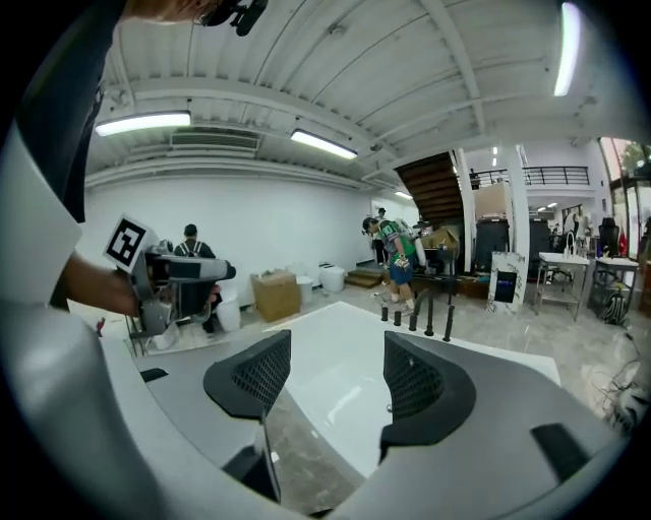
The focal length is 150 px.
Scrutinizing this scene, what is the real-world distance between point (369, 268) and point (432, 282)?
1.869 m

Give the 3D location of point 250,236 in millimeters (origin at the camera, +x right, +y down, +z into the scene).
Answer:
(-1540, -399, 2680)

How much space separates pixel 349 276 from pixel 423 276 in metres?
1.936

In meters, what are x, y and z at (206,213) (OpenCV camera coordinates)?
(-2.173, -0.755, 2.175)

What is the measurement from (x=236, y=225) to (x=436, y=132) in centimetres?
396.5

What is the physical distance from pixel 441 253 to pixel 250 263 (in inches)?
129.43

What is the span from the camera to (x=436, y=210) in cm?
387.2

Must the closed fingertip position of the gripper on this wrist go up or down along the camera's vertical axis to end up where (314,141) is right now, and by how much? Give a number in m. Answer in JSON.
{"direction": "up", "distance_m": 1.686}

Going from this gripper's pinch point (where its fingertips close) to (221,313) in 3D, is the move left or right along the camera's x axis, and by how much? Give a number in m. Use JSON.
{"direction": "left", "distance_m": 1.504}

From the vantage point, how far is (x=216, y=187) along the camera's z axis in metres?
2.227

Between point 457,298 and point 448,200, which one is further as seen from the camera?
point 448,200

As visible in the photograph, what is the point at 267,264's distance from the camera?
288.7 cm

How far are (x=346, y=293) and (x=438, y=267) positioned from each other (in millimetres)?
1971

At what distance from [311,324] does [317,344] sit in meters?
0.234

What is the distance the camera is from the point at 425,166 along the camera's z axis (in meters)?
2.888

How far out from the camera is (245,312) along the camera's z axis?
2.469 m

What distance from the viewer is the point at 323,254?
3.754 metres

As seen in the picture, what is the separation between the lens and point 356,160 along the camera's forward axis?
302.6 cm

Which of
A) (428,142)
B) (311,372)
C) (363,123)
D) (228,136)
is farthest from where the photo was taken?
(428,142)

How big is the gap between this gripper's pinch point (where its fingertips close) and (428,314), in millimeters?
848

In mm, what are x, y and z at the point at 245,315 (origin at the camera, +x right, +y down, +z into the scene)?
(-1497, 1004, 2350)

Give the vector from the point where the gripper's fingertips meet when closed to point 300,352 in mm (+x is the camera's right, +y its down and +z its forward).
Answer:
(-162, 454, 620)

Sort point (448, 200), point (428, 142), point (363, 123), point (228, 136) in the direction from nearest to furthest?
1. point (228, 136)
2. point (363, 123)
3. point (428, 142)
4. point (448, 200)

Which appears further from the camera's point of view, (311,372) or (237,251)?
(237,251)

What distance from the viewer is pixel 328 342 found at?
80.7 cm

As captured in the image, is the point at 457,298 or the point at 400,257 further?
the point at 457,298

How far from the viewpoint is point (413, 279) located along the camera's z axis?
255.6 cm
